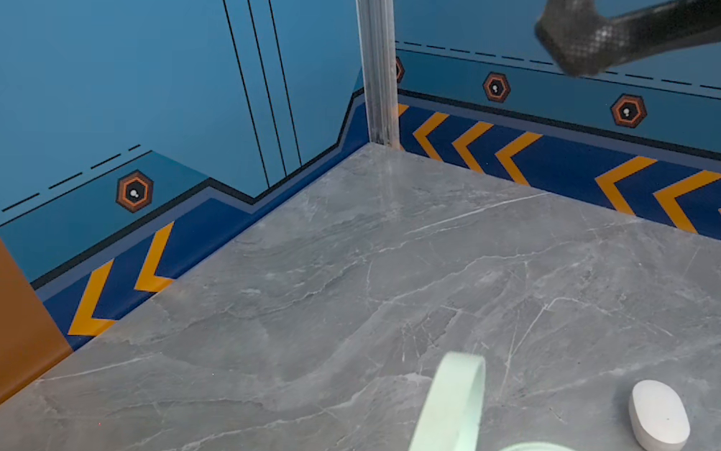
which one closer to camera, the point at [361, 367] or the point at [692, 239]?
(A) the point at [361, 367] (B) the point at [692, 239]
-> (A)
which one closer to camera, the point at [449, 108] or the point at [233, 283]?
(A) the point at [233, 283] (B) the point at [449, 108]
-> (A)
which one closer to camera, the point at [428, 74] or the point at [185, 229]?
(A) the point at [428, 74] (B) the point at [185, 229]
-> (B)
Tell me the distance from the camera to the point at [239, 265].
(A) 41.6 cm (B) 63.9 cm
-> (B)
